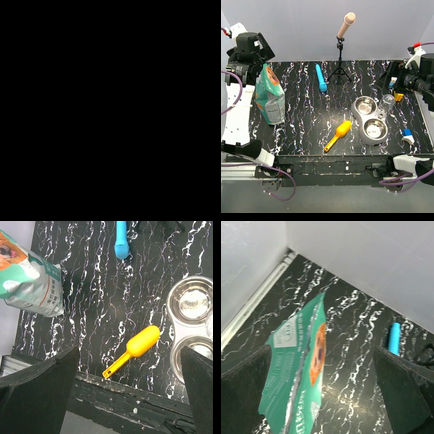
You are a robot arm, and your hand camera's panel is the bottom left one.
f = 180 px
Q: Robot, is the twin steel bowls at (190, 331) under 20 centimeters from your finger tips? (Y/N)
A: N
